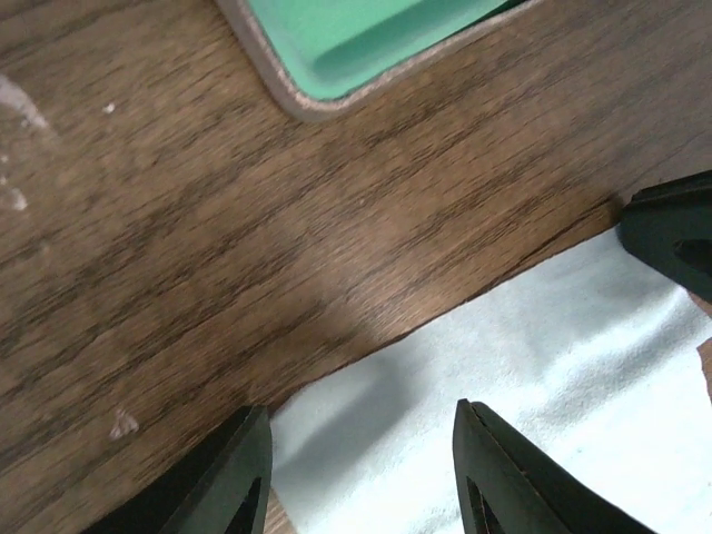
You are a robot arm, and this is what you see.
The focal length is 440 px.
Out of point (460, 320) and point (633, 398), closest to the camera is point (460, 320).
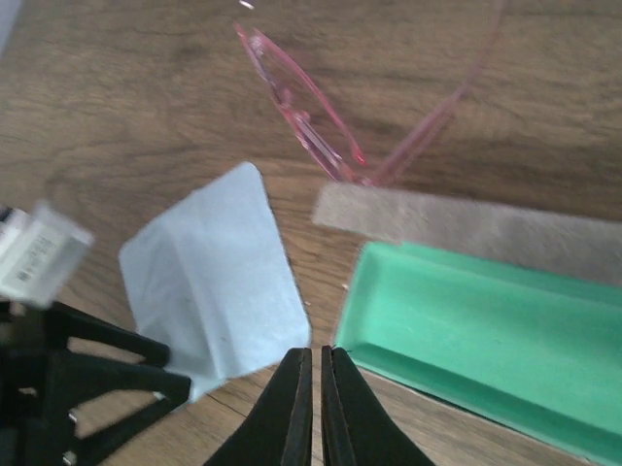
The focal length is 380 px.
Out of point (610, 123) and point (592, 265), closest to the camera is point (592, 265).
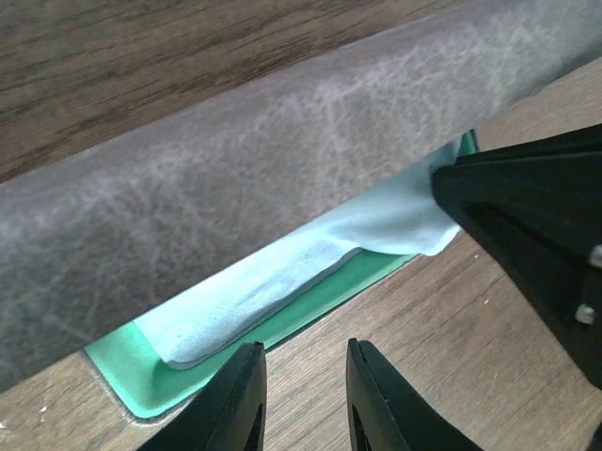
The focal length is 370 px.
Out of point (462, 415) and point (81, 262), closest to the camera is point (81, 262).
